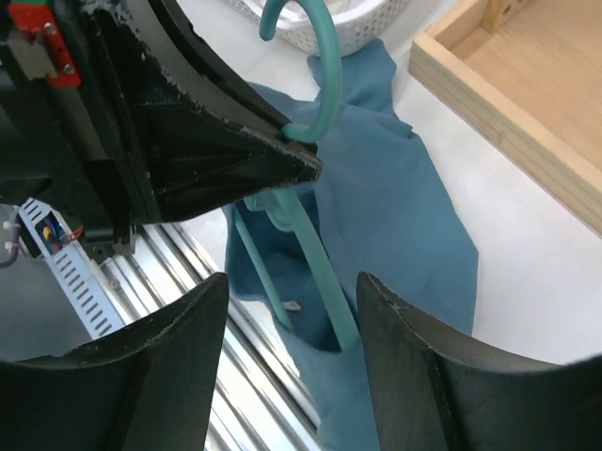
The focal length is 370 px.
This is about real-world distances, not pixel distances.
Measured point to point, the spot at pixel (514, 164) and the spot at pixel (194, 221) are 0.35 m apart.
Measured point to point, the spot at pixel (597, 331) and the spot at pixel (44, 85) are 0.42 m apart.
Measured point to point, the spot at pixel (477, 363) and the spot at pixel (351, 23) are 0.37 m apart.
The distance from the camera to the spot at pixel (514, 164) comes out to 0.37 m.
